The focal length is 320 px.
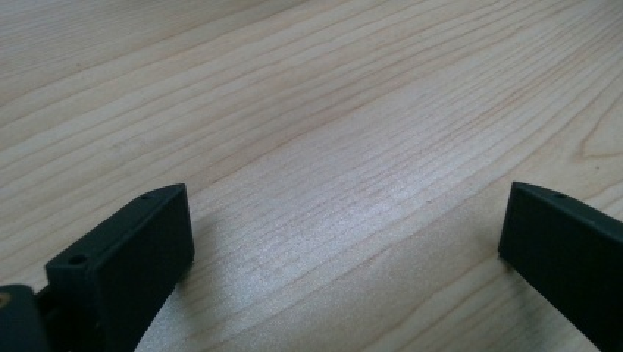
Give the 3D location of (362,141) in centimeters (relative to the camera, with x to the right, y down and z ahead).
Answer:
(2.4, -1.5, 14.4)

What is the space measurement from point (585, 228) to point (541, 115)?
0.336 feet

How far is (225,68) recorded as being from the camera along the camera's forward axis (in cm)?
16.5

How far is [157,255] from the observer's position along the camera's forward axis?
75mm

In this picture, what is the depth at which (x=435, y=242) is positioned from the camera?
0.122 m

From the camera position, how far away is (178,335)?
10.9cm

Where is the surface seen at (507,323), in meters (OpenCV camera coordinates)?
(0.068, 0.051, 0.109)

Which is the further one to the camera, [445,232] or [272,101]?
[272,101]

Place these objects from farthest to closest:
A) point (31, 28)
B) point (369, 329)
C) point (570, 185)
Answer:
1. point (31, 28)
2. point (570, 185)
3. point (369, 329)

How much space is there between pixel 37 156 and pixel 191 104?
0.234ft

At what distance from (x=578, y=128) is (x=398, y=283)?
0.114 meters

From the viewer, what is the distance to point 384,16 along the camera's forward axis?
18.2 centimetres

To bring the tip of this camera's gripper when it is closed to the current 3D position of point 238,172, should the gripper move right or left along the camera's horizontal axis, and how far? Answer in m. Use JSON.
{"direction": "left", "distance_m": 0.041}

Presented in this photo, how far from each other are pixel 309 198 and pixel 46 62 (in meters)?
0.163

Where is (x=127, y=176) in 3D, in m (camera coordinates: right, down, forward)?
(-0.079, 0.000, 0.137)

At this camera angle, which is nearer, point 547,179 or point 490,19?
point 547,179

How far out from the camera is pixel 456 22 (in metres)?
0.179

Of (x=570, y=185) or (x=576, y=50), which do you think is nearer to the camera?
(x=570, y=185)

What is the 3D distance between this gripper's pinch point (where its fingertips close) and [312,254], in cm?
2.7

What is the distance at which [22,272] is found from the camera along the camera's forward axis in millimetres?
119

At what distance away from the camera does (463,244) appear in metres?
0.122

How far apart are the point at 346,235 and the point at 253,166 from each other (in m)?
0.049

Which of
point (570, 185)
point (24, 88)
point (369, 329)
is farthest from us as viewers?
point (24, 88)

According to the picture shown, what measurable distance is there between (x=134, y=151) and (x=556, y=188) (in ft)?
0.601

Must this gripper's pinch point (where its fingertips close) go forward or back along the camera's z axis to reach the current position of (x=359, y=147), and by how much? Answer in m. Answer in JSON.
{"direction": "forward", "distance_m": 0.030}

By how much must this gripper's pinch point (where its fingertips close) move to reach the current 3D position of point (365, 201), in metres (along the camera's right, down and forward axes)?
(0.012, 0.004, 0.018)

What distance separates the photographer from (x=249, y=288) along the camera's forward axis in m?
0.116
